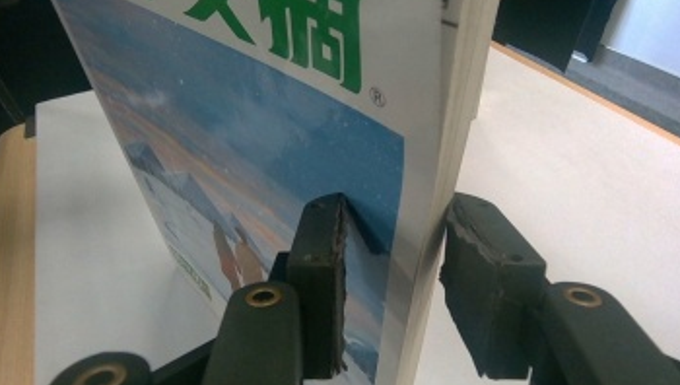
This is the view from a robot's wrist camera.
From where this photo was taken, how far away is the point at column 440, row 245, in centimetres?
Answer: 9.2 centimetres
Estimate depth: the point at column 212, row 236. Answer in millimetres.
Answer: 209 millimetres
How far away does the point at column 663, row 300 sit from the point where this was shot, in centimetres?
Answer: 24.6 centimetres
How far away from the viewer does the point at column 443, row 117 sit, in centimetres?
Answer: 7.1 centimetres
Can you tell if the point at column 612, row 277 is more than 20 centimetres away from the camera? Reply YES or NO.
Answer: YES
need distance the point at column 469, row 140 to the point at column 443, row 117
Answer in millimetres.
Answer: 324 millimetres
